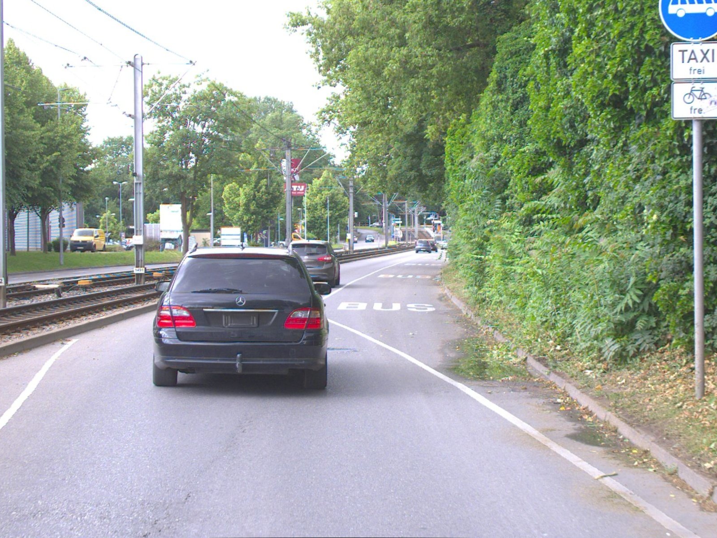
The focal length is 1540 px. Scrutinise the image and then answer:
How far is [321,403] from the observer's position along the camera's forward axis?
1462cm

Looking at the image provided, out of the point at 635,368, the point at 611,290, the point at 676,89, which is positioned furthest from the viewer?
the point at 611,290

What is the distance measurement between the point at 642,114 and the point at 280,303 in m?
4.02

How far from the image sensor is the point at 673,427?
11757 millimetres

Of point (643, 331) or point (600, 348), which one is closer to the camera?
point (643, 331)

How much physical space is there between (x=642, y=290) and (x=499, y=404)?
2074 mm

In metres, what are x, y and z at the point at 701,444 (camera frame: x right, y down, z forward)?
(2.38, 1.21, 10.68)

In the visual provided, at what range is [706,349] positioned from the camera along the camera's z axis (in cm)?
1474

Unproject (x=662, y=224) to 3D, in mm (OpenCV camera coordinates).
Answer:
(2742, -396, 13898)

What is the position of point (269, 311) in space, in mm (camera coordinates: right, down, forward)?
(-832, 393, 14355)

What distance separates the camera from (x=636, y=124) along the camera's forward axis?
594 inches

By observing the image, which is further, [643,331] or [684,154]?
[643,331]

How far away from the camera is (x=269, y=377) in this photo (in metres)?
14.6

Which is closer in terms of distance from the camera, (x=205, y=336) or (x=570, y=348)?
(x=205, y=336)

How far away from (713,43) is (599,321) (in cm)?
468

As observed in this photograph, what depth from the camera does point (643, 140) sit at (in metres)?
15.0

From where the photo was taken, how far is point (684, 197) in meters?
13.9

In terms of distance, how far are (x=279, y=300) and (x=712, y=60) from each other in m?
4.52

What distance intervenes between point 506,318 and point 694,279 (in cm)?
1073

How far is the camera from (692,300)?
571 inches

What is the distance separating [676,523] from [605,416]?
195 inches

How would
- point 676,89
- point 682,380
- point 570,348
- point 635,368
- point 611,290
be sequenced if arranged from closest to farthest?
point 676,89 → point 682,380 → point 635,368 → point 611,290 → point 570,348

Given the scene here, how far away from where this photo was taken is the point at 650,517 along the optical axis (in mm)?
8718
